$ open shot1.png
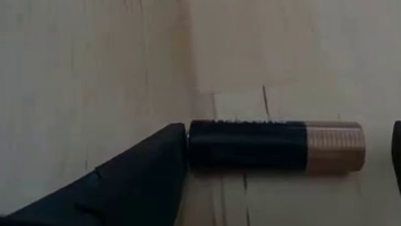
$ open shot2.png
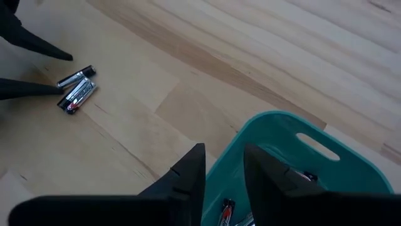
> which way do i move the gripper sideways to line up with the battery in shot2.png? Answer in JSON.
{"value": "left"}
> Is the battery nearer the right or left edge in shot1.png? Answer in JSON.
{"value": "right"}
